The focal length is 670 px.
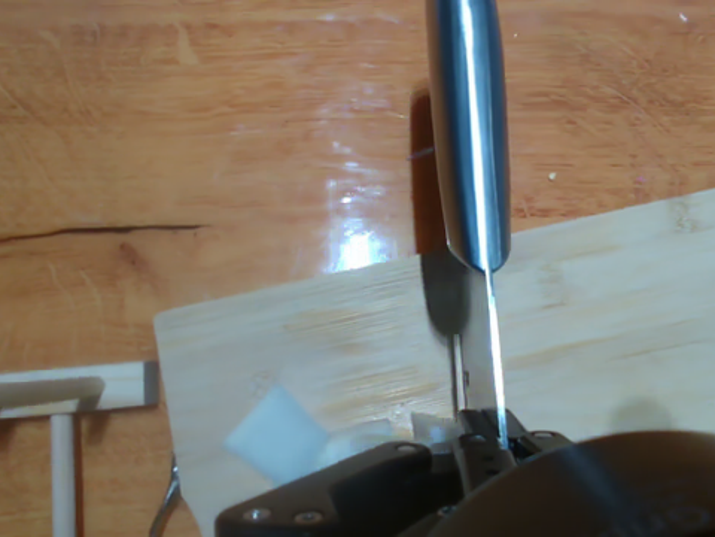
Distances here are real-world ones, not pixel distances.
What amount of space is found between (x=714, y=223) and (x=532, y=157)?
0.270 ft

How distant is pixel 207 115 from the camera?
32.2 centimetres

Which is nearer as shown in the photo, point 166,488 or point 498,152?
point 498,152

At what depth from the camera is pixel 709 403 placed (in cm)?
27.4

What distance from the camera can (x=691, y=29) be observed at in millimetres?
321

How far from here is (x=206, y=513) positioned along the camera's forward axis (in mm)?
274

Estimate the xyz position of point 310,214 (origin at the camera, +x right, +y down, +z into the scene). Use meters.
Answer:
(-0.022, -0.025, 0.312)

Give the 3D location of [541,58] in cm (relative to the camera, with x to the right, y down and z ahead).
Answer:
(8.8, -10.0, 32.1)

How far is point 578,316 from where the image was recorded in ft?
0.923

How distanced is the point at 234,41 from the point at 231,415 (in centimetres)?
17.7

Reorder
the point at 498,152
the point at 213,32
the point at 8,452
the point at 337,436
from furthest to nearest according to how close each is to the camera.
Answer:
the point at 213,32
the point at 8,452
the point at 337,436
the point at 498,152

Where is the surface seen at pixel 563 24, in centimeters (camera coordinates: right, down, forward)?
(9.9, -11.7, 32.4)

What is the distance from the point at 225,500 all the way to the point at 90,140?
176mm

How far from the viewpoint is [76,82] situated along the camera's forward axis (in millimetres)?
327

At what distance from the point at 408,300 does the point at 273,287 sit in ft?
0.191

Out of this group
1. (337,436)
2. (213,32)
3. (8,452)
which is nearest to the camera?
(337,436)

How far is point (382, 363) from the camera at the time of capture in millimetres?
282

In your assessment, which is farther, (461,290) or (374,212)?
(374,212)

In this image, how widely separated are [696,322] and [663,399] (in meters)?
0.035

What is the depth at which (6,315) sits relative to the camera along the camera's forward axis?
0.308 meters

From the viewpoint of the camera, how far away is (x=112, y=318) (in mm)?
306

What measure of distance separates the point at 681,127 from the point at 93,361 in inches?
11.38

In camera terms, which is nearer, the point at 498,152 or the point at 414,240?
the point at 498,152
